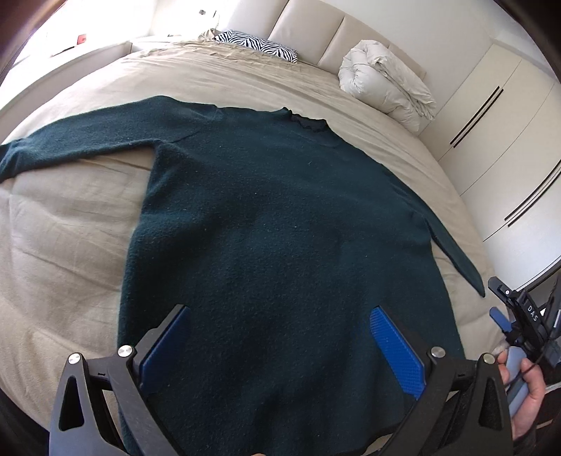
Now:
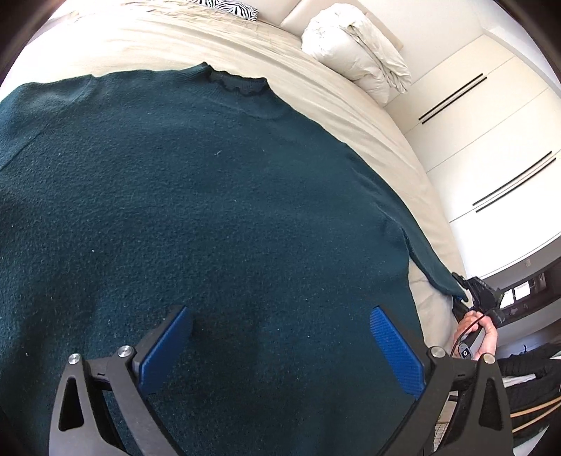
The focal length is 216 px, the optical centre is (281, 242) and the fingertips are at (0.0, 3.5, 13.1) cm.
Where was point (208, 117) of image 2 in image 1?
[298, 143]
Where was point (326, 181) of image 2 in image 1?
[370, 185]
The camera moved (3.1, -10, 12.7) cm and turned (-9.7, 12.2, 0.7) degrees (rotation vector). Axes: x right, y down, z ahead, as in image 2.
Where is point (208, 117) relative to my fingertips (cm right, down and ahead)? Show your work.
Match in image 1: (298, 143)
Lens distortion: too large to triangulate
Depth by eye: about 18.4 cm
Right of the camera: about -7.4 cm
Down from the camera: about -12.7 cm
Offset = (right, down, depth) - fingertips = (-7.4, -12.7, 18.4) - (0.0, 3.5, 13.1) = (-7.4, -16.2, 5.3) cm
If I closed now, would that point be between the fingertips? no
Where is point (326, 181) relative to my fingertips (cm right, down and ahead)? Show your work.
Match in image 1: (370, 185)
Lens distortion: too large to triangulate
Depth by eye: about 26.1 cm
Right of the camera: about 5.8 cm
Down from the camera: about -7.6 cm
Offset = (right, down, depth) - fingertips = (5.8, -7.6, 26.1) - (0.0, 3.5, 13.1) = (5.8, -11.1, 13.0) cm
If I closed now, would that point be between the fingertips? no
